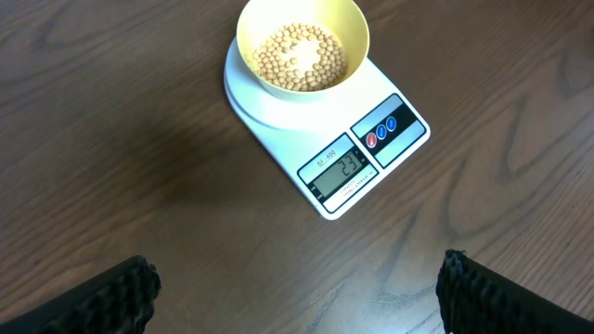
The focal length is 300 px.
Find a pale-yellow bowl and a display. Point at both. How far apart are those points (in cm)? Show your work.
Pale-yellow bowl: at (335, 14), depth ≈ 29.9 cm
Display: at (339, 173), depth ≈ 30.4 cm
Gap across the image ≈ 15.8 cm
Depth gap = 30.4 - 29.9 = 0.5 cm
Straight-line distance = sqrt(gap across the image^2 + depth gap^2) = sqrt(15.8^2 + 0.5^2) = 15.8 cm
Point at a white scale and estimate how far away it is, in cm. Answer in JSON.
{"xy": [339, 139], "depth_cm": 31.0}
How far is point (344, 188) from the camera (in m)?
0.30
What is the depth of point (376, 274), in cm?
29.8
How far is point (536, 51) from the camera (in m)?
0.37
